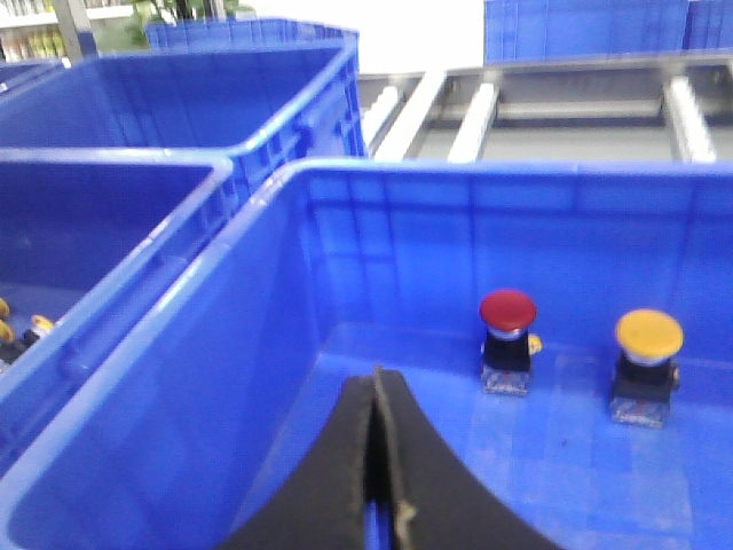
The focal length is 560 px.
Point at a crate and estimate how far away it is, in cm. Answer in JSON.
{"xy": [525, 29], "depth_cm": 130.8}
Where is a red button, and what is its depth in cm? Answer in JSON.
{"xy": [507, 309], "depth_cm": 39.5}
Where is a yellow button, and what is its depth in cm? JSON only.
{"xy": [647, 332], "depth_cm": 36.1}
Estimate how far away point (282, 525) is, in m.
0.07
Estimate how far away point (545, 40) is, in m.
1.31
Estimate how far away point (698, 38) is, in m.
1.42
